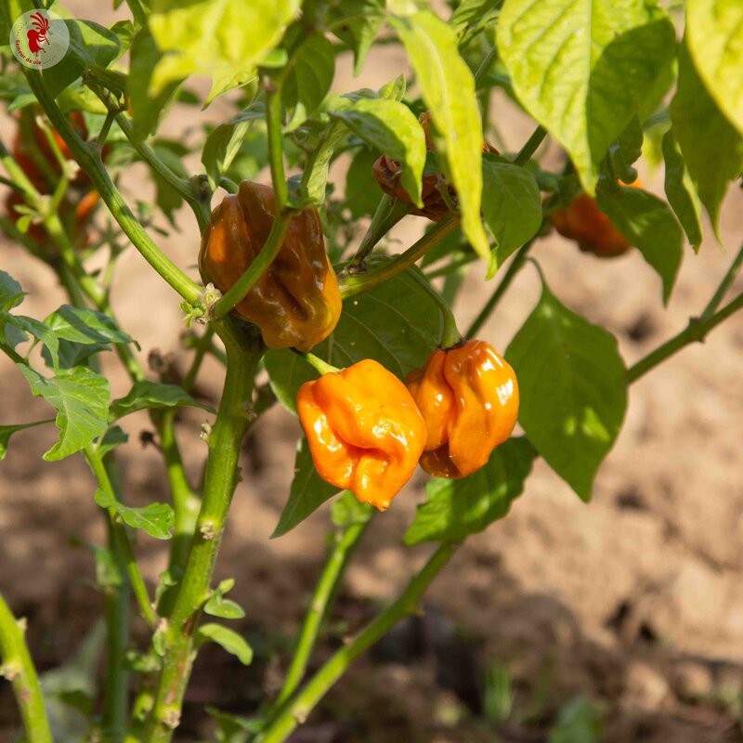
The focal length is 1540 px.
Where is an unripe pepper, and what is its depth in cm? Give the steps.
Position in the image: (286, 280)
Edge pixels: (225, 197), (323, 338)
Apparent size = √((323 − 225)² + (338 − 197)²) = 172 px
Physical size ≈ 5.4 cm
Distance from the camera = focal length × physical size / apparent size = 1540 × 5.4 / 172 = 48.3 cm
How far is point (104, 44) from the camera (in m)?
0.49
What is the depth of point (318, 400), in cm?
50.6
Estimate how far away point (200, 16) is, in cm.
36.0
